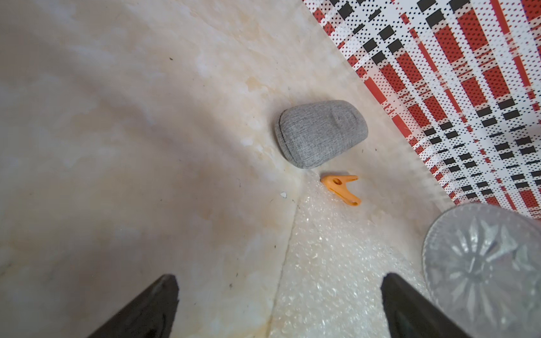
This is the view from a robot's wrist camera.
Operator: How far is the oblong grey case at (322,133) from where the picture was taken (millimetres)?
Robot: 207 millimetres.
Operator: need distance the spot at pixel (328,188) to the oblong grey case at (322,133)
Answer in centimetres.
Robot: 6 centimetres.
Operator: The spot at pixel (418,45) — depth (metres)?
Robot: 0.39 metres.
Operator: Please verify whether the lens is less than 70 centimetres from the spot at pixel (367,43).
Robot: Yes.
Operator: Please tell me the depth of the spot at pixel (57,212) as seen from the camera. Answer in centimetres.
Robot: 11 centimetres.
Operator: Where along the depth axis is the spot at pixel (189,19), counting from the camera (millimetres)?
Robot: 197 millimetres.
